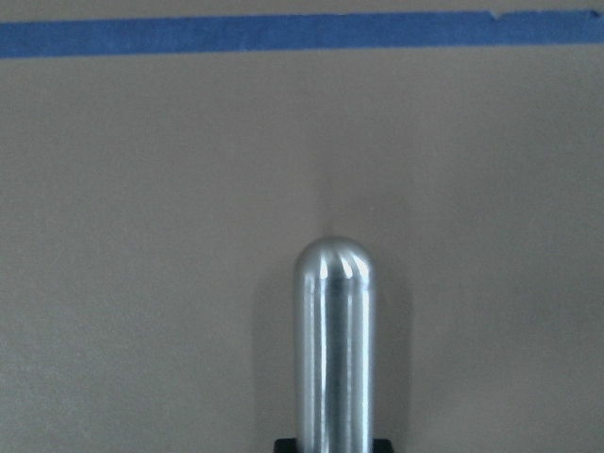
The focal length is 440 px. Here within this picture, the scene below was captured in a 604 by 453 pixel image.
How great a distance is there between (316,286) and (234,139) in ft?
0.173

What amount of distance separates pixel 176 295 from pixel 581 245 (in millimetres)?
136

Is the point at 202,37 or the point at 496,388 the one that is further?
the point at 496,388

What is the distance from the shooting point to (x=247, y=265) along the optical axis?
14.4cm

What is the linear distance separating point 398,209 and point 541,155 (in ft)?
0.158

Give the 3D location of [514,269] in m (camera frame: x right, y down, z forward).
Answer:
(0.072, 0.014, 0.148)

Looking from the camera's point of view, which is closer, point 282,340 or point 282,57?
point 282,57

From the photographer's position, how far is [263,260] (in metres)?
0.144

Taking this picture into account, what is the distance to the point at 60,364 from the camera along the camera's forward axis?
0.150 metres

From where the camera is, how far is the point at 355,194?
14.0cm

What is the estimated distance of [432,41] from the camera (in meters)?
0.130

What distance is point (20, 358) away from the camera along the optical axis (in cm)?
14.9

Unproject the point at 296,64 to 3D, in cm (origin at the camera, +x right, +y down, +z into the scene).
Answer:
(-0.2, -4.9, 13.1)

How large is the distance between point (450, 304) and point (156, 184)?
0.345ft

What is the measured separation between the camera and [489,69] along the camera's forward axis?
133mm

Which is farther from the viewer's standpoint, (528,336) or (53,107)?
(528,336)

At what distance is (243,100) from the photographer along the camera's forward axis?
13.2cm

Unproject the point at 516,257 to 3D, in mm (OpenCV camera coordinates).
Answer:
(72, 9, 147)

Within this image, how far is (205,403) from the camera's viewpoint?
6.13 inches

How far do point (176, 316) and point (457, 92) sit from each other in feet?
0.379
